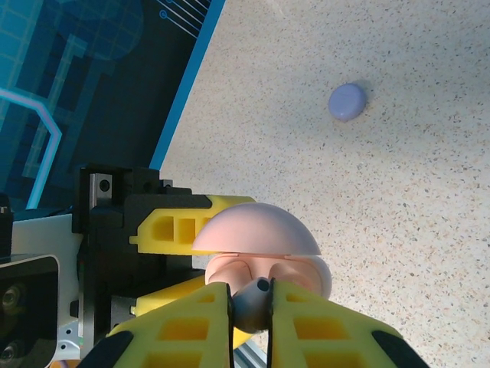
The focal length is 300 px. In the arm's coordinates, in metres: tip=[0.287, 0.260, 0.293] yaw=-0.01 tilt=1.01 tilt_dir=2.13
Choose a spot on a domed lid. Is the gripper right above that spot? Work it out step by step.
Domed lid: pixel (272, 225)
Going straight down, the gripper lands at: (438, 291)
Gap right in the image ~ 0.000 m
Gap up in the image ~ 0.025 m
Image right, in the arm's axes = (cos(yaw), sin(yaw)) = (cos(-0.01), sin(-0.01)) = (1.000, -0.010)
Image up, in the arm's axes = (-sin(yaw), cos(yaw)) = (0.010, 1.000)
Move = gap right * image right + gap up * image up = 0.000 * (1.000, -0.010) + 0.025 * (0.010, 1.000) = (0.000, 0.025) m
Goal = tip + move = (0.287, 0.260) + (0.000, 0.025) = (0.287, 0.285) m
Length of the move = sqrt(0.000**2 + 0.025**2) = 0.025 m
Lined up (within 0.02 m)? 0.025 >= 0.02, so no
